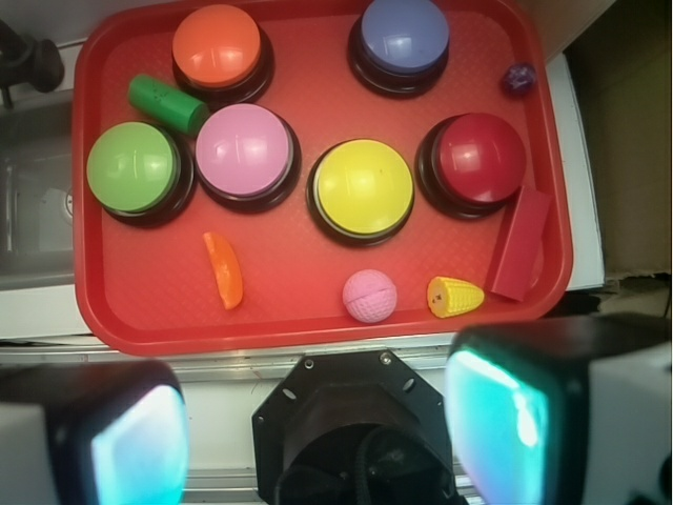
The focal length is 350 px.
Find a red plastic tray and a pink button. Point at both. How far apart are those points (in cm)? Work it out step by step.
Red plastic tray: at (148, 299), depth ~ 28.9 cm
Pink button: at (244, 147), depth ~ 26.0 cm
Difference in the image plane ~ 14.7 cm
Depth difference = 28.9 - 26.0 = 2.9 cm
Total distance = sqrt(difference in the image plane**2 + depth difference**2) = sqrt(14.7**2 + 2.9**2) = 15.0 cm
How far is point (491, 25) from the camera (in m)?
0.307
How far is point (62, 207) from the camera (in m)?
0.301
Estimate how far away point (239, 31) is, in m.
0.268
